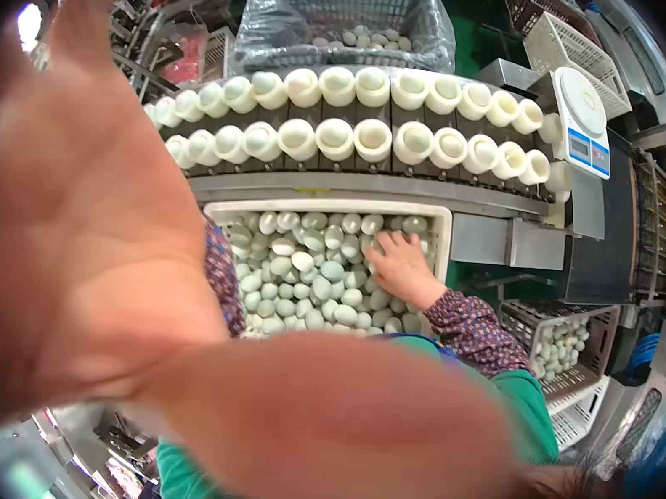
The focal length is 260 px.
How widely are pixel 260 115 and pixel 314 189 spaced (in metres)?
0.189

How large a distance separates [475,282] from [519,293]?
0.687m

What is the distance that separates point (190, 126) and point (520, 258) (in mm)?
747

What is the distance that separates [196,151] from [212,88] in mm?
135

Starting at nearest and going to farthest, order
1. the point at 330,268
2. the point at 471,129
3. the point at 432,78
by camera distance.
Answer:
1. the point at 432,78
2. the point at 471,129
3. the point at 330,268

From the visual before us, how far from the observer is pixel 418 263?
0.427 metres

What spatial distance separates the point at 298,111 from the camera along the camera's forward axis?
1.437 feet

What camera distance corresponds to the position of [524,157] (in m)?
0.351

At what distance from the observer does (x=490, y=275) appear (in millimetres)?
1256

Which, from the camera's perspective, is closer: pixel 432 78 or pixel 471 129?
pixel 432 78

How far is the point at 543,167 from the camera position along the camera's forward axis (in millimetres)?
349

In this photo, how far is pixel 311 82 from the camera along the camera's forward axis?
0.380 m

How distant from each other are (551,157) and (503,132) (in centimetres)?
16.8

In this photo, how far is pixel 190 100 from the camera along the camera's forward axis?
392mm

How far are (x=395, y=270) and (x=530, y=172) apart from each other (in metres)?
0.328

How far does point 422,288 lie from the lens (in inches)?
15.98

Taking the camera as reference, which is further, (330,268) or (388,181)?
(330,268)

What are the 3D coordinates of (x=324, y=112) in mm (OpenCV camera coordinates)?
(-15, -254, 432)

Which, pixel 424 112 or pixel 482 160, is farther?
pixel 424 112

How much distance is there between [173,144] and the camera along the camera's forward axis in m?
0.416

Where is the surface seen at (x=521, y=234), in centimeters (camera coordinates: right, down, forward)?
(38.2, -3.6, 42.2)

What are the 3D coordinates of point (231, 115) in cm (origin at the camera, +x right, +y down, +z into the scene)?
(-20.4, -27.5, 44.6)

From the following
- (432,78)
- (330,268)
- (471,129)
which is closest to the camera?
(432,78)
